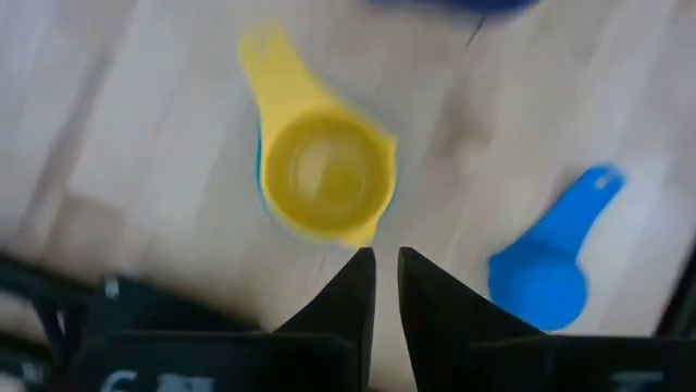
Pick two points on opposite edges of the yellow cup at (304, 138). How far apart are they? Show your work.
Physical size: about 7.1 cm
Opposite edges: (261, 146), (379, 127)
Size in pixels = sqrt((379 - 261)^2 + (146 - 127)^2) = 120 px
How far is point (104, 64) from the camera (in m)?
0.253
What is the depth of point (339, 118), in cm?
21.5
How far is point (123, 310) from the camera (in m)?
0.240
